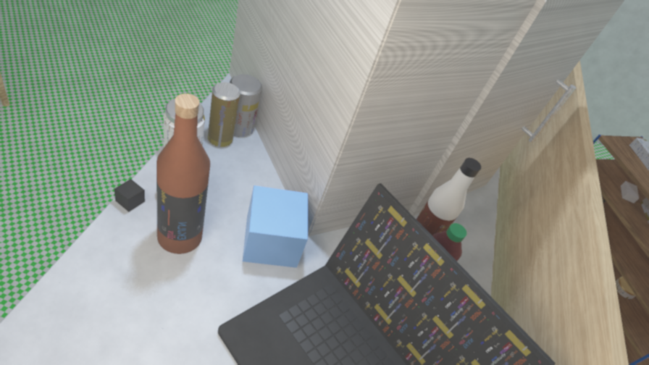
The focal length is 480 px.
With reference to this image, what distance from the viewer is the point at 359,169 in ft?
2.60

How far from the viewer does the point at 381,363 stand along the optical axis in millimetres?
751

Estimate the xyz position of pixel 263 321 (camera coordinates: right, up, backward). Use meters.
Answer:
(-0.096, -0.219, -0.749)

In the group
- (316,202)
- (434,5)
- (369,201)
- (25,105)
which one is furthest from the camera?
(25,105)

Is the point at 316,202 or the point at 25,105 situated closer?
the point at 316,202

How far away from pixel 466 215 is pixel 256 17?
24.03 inches

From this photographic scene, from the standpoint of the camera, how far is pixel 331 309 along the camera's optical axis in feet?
2.60

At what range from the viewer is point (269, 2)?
2.910ft

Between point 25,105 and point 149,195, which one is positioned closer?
point 149,195

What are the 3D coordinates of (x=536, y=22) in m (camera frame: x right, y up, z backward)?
(0.302, 0.228, -0.677)

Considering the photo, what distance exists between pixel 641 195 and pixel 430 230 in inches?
58.82

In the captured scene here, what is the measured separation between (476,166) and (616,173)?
1528 millimetres

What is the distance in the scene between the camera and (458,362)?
689 millimetres

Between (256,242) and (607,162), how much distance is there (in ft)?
5.93

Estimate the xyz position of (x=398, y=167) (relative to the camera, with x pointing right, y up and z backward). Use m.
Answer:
(0.132, 0.026, -0.843)

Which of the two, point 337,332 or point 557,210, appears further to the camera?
point 557,210

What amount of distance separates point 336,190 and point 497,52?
333 mm

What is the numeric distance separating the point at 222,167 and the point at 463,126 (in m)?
0.47

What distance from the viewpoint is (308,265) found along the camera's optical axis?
854mm

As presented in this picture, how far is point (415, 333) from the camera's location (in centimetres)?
73.5

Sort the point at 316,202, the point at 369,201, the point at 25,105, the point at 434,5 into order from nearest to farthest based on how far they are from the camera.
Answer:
the point at 434,5, the point at 369,201, the point at 316,202, the point at 25,105

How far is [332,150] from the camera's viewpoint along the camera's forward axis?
2.477 feet

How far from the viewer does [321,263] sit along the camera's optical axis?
2.833ft
